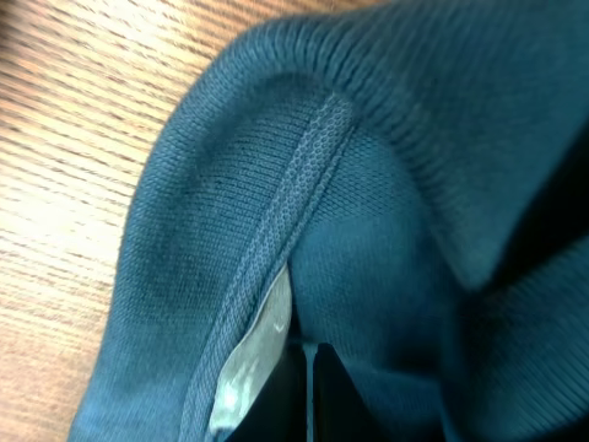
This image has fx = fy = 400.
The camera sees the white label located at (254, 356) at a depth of 4 in.
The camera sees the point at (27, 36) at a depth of 3 in.
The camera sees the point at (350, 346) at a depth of 4 in.
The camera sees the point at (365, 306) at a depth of 4 in.
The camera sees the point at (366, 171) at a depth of 3 in.
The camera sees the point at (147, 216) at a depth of 3 in.
